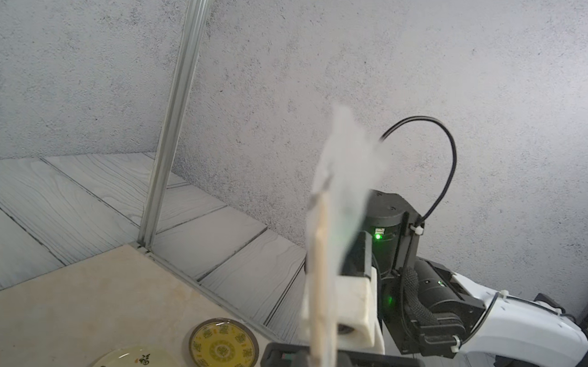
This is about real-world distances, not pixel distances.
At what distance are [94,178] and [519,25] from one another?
2.988 feet

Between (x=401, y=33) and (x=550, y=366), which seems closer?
(x=550, y=366)

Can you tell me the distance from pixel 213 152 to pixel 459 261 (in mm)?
632

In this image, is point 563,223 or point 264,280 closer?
point 563,223

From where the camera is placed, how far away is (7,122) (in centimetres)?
54.4

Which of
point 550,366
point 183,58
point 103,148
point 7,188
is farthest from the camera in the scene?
point 183,58

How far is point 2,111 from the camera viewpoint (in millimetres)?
533

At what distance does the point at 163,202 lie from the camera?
883mm

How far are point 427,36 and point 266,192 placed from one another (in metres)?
0.476

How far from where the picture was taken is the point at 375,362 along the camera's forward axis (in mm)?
176

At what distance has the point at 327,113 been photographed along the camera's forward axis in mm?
687

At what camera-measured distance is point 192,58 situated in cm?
78.3

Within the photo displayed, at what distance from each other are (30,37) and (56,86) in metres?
0.085

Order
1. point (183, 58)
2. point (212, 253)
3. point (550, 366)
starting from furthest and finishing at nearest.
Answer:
point (212, 253)
point (183, 58)
point (550, 366)

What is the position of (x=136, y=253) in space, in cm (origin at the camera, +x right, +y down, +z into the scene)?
(-41.6, 17.7, 84.0)

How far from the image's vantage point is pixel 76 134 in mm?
654

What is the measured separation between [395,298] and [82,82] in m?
0.671

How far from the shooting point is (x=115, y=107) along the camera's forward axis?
70.3cm

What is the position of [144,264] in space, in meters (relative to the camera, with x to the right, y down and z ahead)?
(-0.383, 0.198, 0.817)

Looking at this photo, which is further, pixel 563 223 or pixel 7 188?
pixel 7 188

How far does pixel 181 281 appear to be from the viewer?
80.6 centimetres

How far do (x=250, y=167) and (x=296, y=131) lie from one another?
5.93 inches

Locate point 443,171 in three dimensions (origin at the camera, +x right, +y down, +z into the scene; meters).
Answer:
(0.307, -0.023, 0.610)
